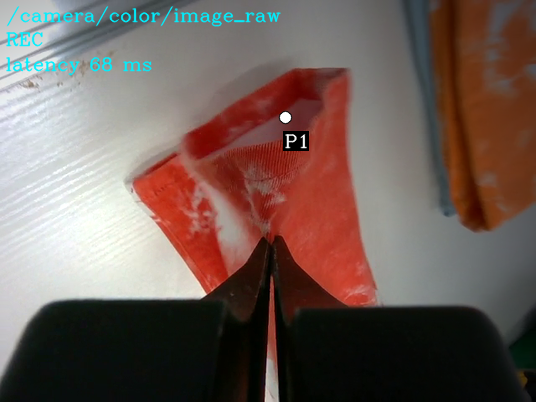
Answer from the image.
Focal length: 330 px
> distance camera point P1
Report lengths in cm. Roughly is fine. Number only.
22
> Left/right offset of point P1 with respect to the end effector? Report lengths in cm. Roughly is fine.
right by 1
